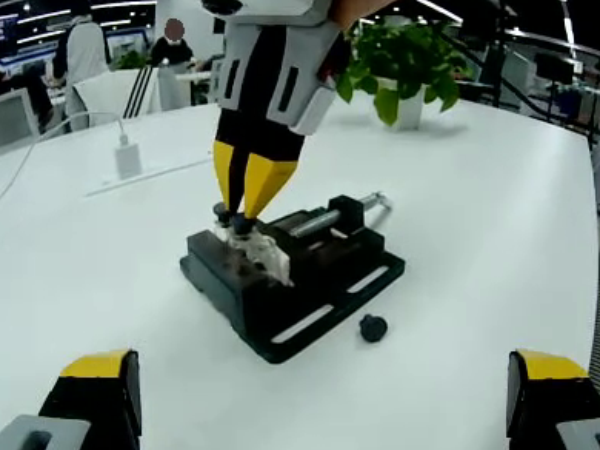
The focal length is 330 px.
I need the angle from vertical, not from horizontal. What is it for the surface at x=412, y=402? Approx. 90 degrees.
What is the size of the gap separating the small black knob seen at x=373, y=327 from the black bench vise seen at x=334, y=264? Approx. 17 mm.
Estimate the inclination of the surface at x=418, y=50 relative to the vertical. Approx. 21 degrees.
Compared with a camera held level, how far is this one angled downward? Approx. 29 degrees.
